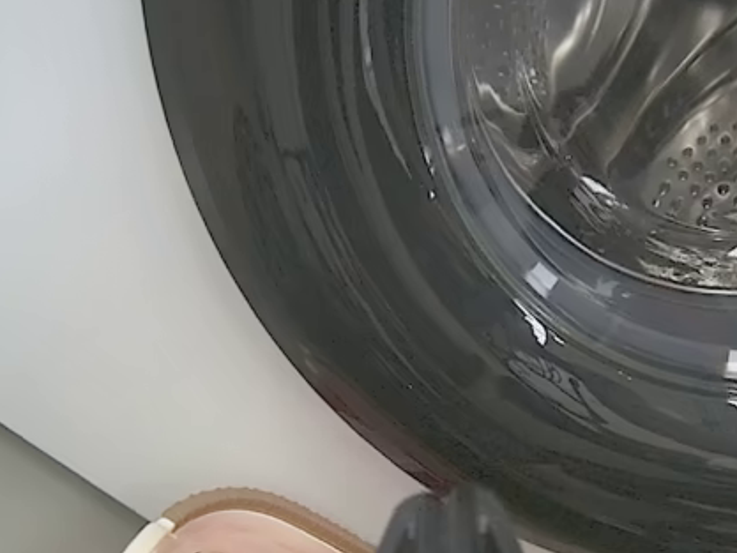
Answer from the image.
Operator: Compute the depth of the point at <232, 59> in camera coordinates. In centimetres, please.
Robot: Roughly 32.9 cm.
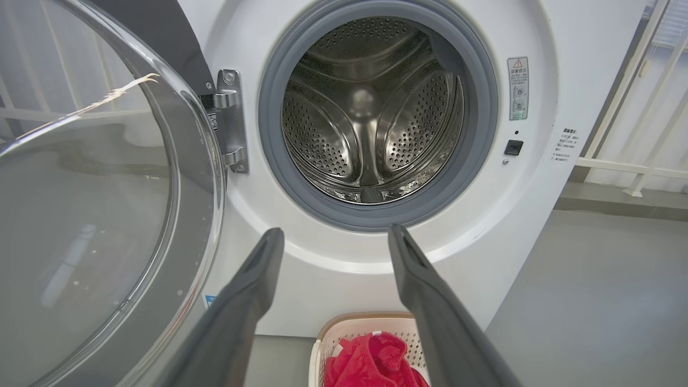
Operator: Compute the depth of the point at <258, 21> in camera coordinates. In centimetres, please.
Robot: Roughly 28.3 cm.
